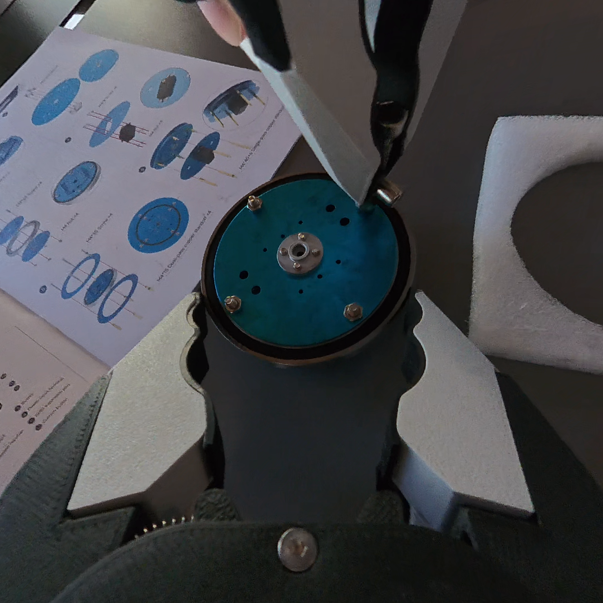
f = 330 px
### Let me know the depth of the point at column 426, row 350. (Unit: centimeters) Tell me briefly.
In this image, the depth of the point at column 426, row 350 is roughly 9.5 centimeters.

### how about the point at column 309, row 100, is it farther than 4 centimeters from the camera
yes

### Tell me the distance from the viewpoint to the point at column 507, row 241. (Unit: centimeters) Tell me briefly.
The camera is separated from the point at column 507, row 241 by 14.1 centimeters.

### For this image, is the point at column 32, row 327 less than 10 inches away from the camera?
yes

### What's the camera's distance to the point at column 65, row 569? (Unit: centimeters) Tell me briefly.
The depth of the point at column 65, row 569 is 5.0 centimeters.

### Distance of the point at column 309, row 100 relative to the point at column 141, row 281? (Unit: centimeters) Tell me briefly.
The point at column 141, row 281 and the point at column 309, row 100 are 14.3 centimeters apart.

